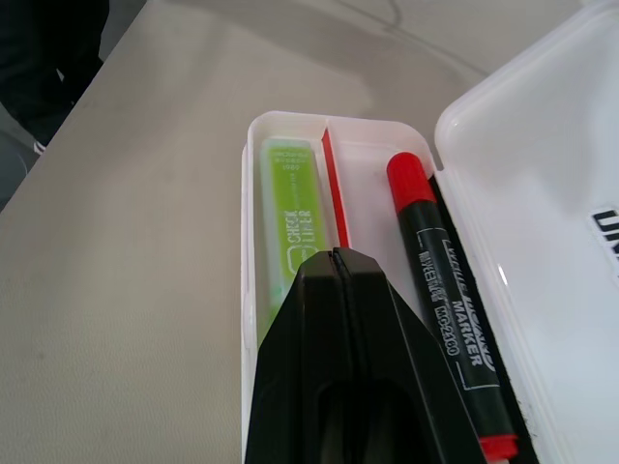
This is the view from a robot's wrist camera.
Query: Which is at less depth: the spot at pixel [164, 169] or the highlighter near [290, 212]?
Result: The highlighter near [290, 212]
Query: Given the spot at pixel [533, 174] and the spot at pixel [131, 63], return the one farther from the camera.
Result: The spot at pixel [131, 63]
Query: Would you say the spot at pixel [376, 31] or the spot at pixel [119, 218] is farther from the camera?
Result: The spot at pixel [376, 31]
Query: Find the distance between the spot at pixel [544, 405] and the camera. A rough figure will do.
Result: 0.12 m
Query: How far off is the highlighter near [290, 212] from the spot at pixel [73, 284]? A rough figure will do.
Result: 0.08 m
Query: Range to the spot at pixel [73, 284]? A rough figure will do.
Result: 0.14 m
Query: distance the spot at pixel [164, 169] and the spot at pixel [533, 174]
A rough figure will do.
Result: 0.15 m
